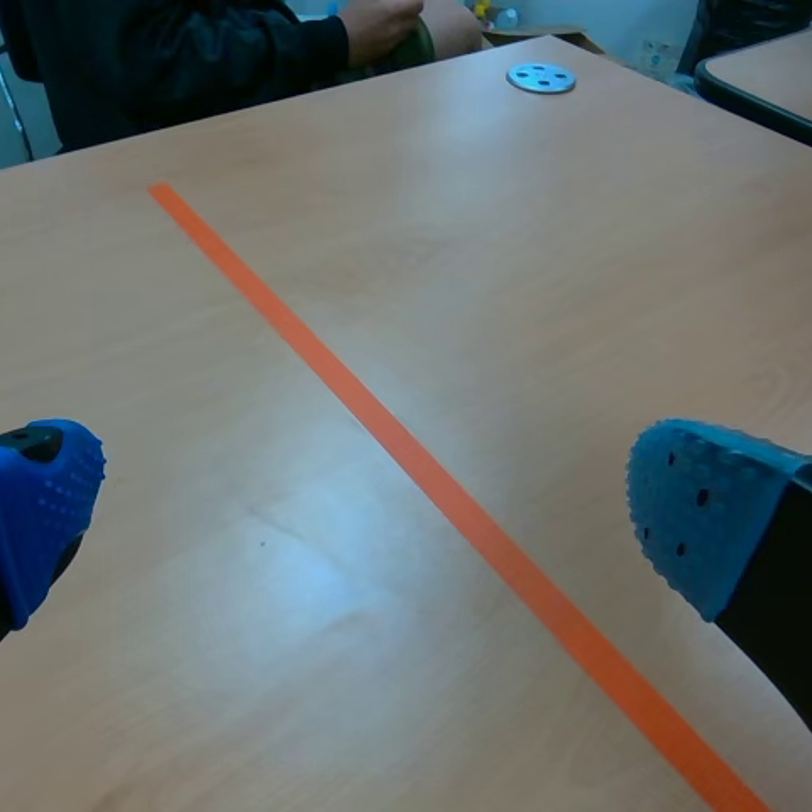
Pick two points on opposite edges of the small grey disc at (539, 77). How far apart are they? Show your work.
True span ≈ 6.9 cm
Edges: (508, 74), (575, 81)
Apparent span = sqrt((575 - 508)^2 + (81 - 74)^2) = 67 px
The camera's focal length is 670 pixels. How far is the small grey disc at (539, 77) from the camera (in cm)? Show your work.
Depth = focal length * true span / apparent span = 670 * 6.9 / 67 = 69.0 cm
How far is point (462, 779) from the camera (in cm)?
26.4
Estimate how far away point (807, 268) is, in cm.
48.9
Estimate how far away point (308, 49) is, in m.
0.819
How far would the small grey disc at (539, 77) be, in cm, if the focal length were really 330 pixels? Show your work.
Depth = focal length * true span / apparent span = 330 * 6.9 / 67 = 34.0 cm
